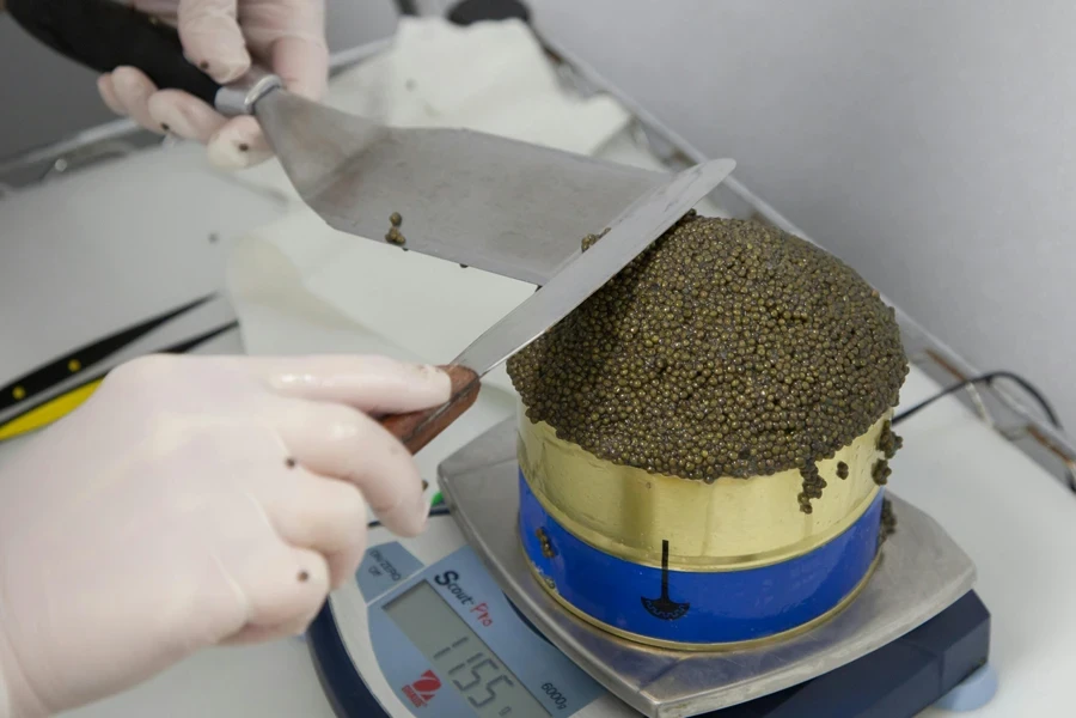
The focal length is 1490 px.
- Set the gripper width for the black cable seen at (988,382): how wide is it (cm)?
= 0.5
- From the image, estimate how long the gold metal rim seen at (692,506) really is. Measure in cm.
= 12.9
- The tin can: how long (cm)?
= 14.1
- What's the biggest dimension of the mound of caviar (cm)?
= 14.7
